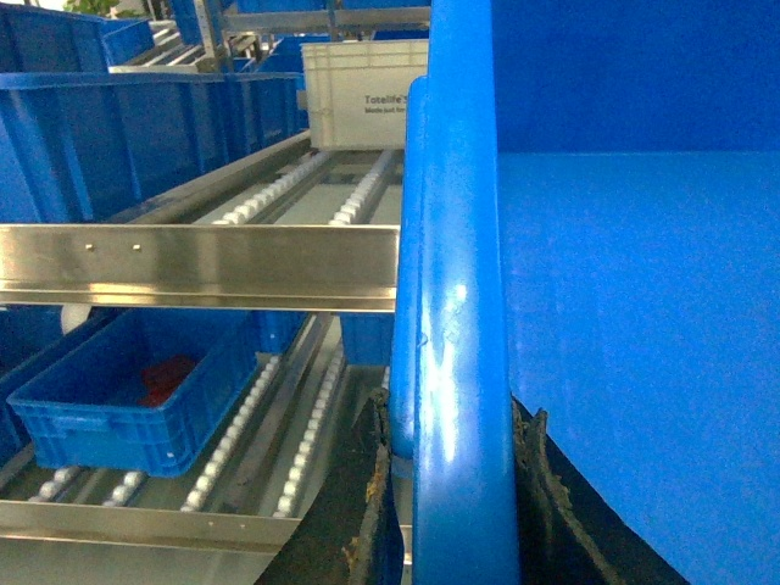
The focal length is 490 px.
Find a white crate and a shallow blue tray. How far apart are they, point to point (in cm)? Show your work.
White crate: pixel (365, 92), depth ≈ 116.0 cm
Shallow blue tray: pixel (133, 396), depth ≈ 108.2 cm
Offset in the image plane ≈ 87.3 cm
Depth offset = 116.0 - 108.2 = 7.8 cm
Straight-line distance = sqrt(offset in the image plane^2 + depth offset^2) = sqrt(87.3^2 + 7.8^2) = 87.6 cm
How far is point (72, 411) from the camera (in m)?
0.887
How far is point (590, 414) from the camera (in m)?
0.230
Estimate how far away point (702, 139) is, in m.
0.281
